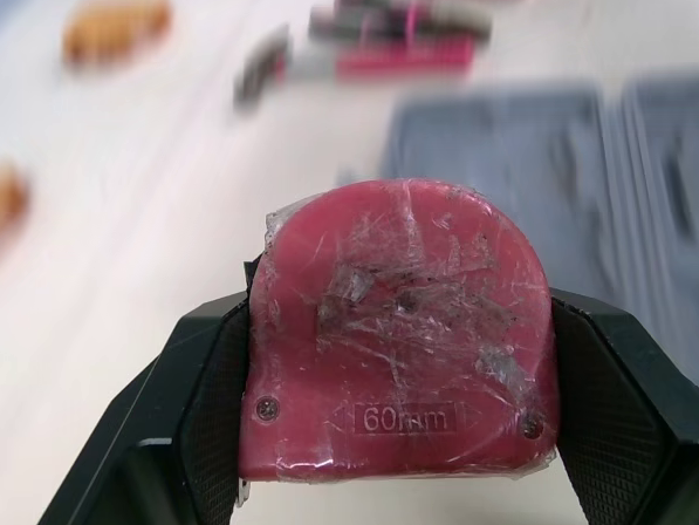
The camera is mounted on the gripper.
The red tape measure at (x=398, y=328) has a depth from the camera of 0.082 metres.
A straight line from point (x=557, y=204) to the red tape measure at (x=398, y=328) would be 0.182 metres long.
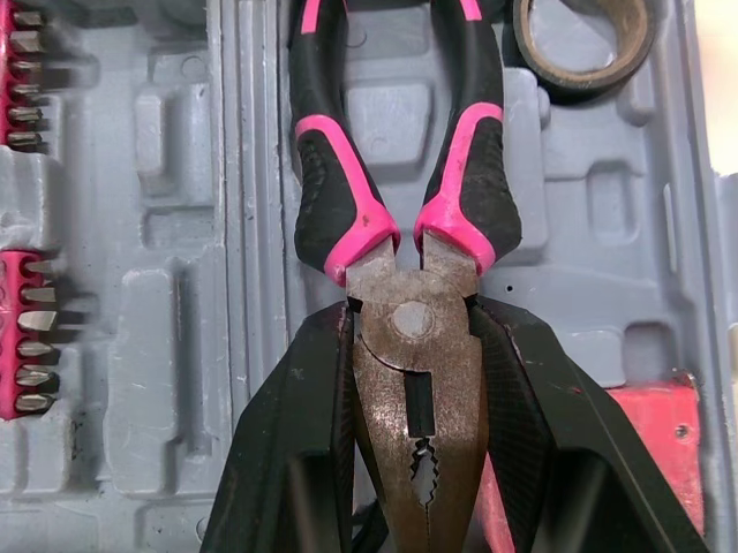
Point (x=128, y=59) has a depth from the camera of 0.142 metres.
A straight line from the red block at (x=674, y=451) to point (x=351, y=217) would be 0.101 metres long.
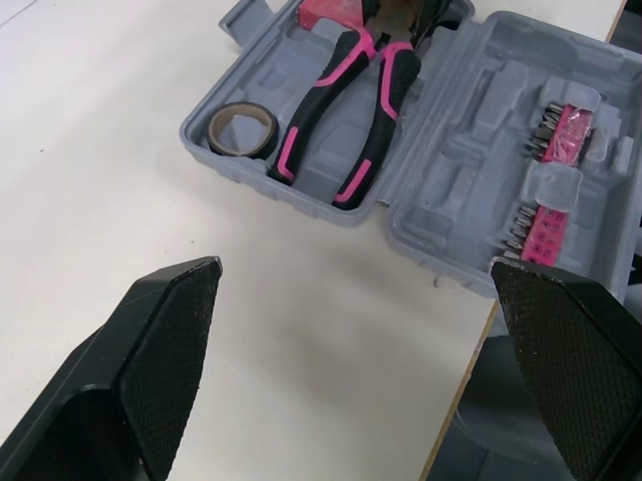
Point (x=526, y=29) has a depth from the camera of 0.265 metres.
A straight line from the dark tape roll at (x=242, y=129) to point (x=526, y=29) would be 0.203 metres long.
